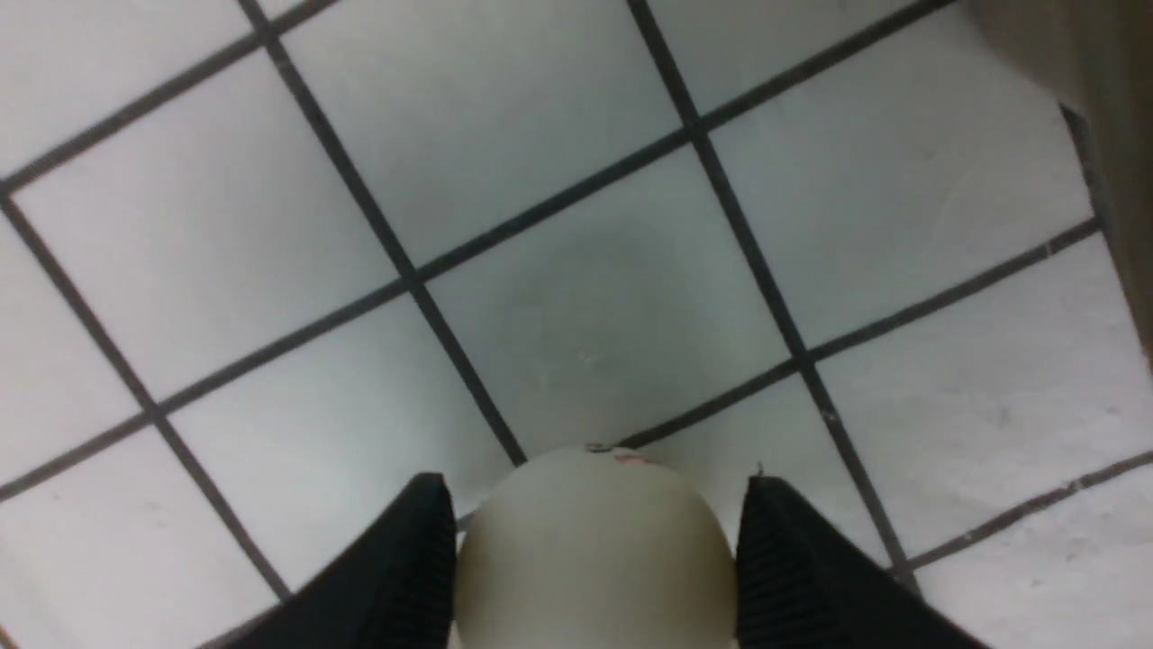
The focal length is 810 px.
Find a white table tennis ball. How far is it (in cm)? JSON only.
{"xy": [594, 564], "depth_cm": 9.9}
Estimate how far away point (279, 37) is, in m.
0.11
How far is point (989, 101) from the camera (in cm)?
11.5
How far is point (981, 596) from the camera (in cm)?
13.6
